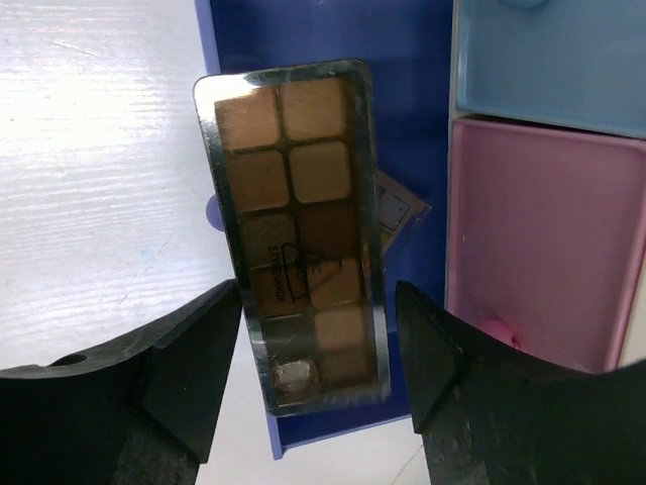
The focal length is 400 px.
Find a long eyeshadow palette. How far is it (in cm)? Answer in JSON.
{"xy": [297, 223], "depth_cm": 12.4}
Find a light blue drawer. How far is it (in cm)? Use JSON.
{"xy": [545, 71], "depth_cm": 10.0}
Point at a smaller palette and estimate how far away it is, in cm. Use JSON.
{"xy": [401, 207], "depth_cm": 22.9}
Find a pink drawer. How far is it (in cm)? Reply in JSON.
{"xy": [545, 202], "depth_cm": 10.8}
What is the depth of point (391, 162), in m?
0.22
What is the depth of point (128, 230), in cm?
20.6
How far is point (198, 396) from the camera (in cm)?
10.4
